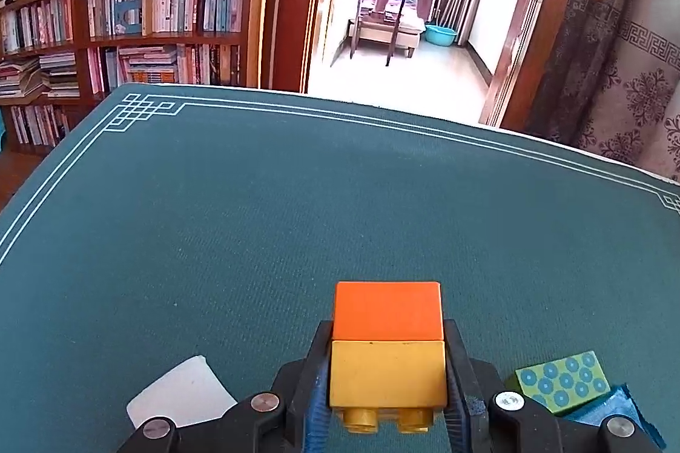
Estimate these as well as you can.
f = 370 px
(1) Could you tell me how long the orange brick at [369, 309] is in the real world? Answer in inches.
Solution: 1.2 inches
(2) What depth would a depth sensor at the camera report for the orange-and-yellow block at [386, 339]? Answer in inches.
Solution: 4.0 inches
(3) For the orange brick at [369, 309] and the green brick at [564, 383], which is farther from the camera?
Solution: the green brick
